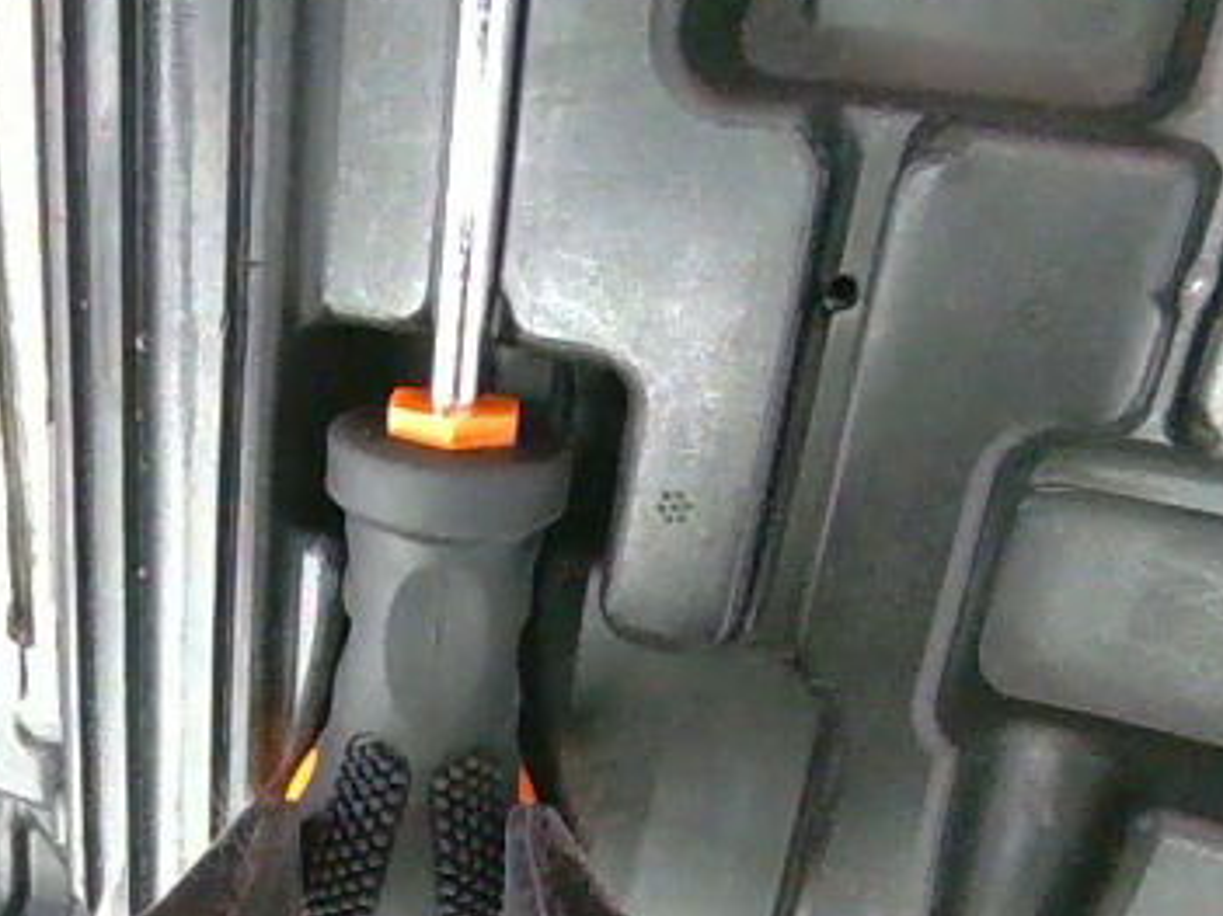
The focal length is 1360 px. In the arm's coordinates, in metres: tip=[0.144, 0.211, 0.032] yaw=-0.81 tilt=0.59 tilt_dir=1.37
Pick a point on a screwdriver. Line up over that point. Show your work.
Screwdriver: pixel (402, 639)
Spot straight below the gripper: (408, 841)
Gap right in the image ≈ 0.001 m
Gap up in the image ≈ 0.026 m
Image right, in the arm's axes = (cos(yaw), sin(yaw)) = (cos(-0.81), sin(-0.81)) = (0.689, -0.724)
Image up, in the arm's axes = (-sin(yaw), cos(yaw)) = (0.724, 0.689)
Move = gap right * image right + gap up * image up = 0.001 * (0.689, -0.724) + 0.026 * (0.724, 0.689) = (0.020, 0.017) m
New position = tip + move = (0.144, 0.211) + (0.020, 0.017) = (0.164, 0.228) m
Length of the move = sqrt(0.020^2 + 0.017^2) = 0.026 m
Already lined up (within 0.02 m)? 0.026 >= 0.02, so no
